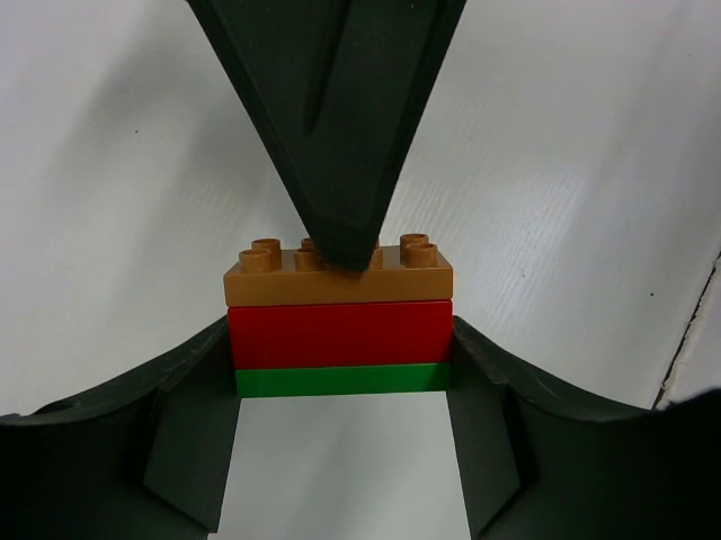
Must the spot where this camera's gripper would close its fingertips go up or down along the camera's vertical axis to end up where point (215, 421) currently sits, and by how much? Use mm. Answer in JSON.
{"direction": "down", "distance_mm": 20}

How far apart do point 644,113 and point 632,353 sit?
0.169 meters

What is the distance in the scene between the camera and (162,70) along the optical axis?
0.877ft

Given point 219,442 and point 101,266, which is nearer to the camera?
point 219,442

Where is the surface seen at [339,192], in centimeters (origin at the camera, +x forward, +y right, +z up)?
(10.4, -0.6, 1.8)

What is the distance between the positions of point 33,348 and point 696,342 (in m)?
0.422

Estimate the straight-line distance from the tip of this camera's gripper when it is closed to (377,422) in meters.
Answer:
0.149

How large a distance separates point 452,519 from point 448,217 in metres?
0.193

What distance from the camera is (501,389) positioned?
85 mm

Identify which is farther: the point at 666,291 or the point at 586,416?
the point at 666,291

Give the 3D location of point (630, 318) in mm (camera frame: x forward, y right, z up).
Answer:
(300, 182, -33)

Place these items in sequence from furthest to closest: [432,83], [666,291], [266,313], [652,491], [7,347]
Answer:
[666,291]
[7,347]
[266,313]
[432,83]
[652,491]

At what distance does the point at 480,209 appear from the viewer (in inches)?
11.41

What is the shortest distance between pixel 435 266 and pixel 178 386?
7.1 cm

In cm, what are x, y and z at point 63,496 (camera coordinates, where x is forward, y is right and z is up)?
(5.9, -4.1, -3.0)

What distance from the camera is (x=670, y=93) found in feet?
1.020

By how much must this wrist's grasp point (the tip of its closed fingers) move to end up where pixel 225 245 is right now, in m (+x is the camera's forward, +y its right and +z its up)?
(0.119, -0.078, 0.034)

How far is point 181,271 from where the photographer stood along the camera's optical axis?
26.4 centimetres

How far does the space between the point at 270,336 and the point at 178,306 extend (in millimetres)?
163

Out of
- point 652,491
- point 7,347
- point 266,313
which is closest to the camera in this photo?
point 652,491

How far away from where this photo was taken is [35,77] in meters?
0.258

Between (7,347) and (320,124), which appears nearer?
(320,124)

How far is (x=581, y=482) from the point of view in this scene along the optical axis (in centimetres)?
5.7

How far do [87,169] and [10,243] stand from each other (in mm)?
60

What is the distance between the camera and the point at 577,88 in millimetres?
302

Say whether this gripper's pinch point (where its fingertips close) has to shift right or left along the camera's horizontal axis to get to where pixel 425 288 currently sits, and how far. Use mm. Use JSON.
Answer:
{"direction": "right", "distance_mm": 23}

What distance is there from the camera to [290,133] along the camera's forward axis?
0.099 metres
